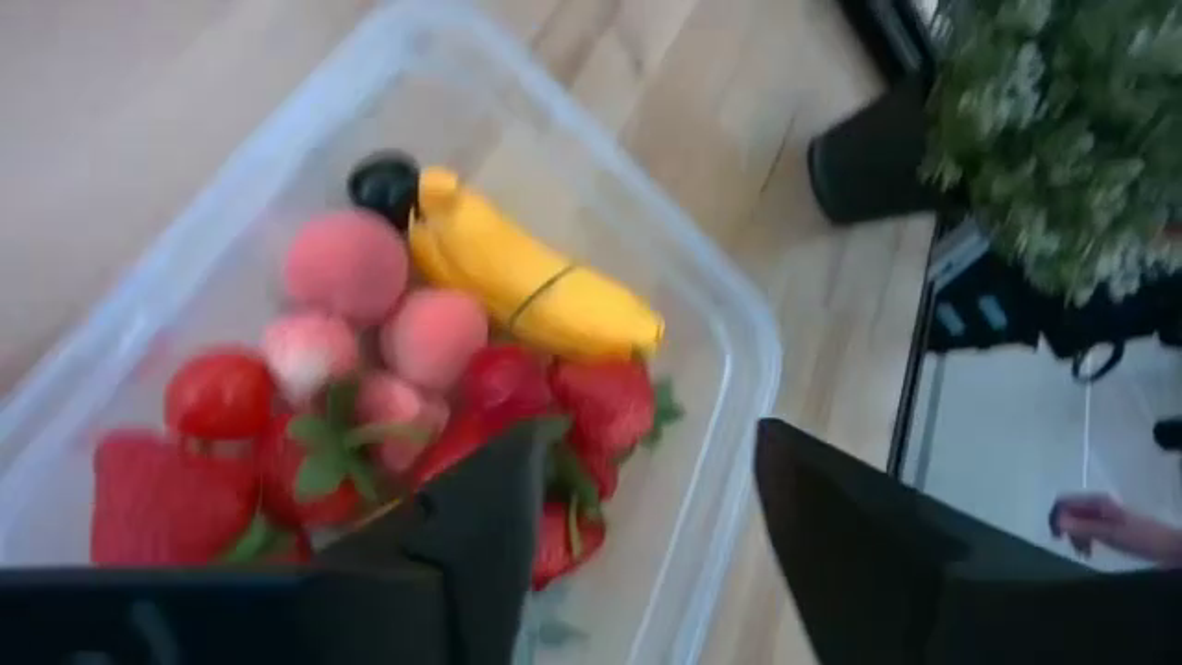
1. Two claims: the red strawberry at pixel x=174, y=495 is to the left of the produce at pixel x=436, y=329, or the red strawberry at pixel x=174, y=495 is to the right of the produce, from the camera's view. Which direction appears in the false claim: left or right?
right
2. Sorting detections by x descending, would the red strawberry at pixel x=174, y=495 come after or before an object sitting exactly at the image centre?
after
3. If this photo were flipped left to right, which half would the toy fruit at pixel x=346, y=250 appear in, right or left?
right
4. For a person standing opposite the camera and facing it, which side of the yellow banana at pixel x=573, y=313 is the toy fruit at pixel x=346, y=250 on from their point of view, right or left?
right
